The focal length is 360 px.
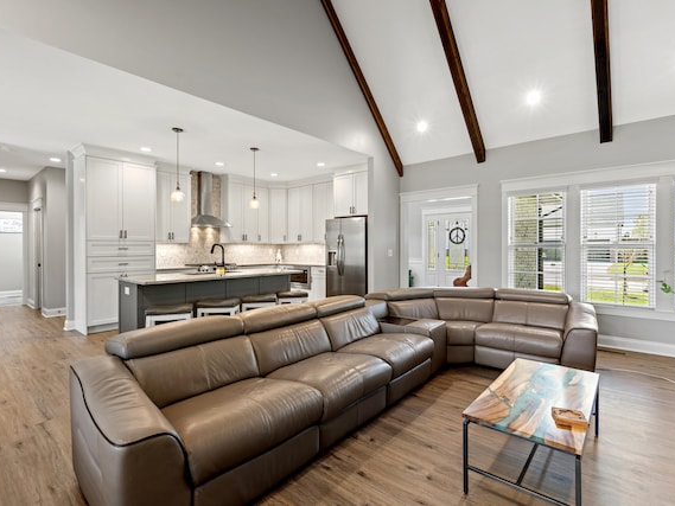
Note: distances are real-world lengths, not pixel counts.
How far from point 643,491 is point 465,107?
14.8ft

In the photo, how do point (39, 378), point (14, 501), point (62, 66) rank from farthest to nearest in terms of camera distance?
point (39, 378)
point (62, 66)
point (14, 501)

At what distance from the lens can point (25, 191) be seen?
808 cm

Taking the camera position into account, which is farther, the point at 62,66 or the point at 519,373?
the point at 62,66

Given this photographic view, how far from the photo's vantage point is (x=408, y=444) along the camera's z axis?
2348mm

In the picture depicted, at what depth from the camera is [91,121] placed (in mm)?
4271

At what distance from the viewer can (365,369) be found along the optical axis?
2.52 metres

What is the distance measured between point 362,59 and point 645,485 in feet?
18.0

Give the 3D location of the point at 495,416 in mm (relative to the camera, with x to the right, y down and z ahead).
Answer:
(818, 847, 1843)

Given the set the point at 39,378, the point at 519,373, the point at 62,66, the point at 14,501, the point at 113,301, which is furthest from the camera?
the point at 113,301

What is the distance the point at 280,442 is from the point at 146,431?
0.74 metres

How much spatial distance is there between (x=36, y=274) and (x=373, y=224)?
7033 mm

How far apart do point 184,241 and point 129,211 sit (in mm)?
1149

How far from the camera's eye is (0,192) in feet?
25.5

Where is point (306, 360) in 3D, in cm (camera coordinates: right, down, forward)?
(-23, 82, 274)

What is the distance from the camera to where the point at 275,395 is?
6.53 ft

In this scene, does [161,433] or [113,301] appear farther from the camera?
[113,301]

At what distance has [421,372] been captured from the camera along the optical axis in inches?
127

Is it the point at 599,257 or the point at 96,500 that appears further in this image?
the point at 599,257

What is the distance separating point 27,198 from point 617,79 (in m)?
10.8

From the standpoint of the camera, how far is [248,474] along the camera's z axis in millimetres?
1758

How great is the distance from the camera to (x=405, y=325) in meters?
3.71

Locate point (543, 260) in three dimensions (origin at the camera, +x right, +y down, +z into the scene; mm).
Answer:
(2972, 102, 5100)
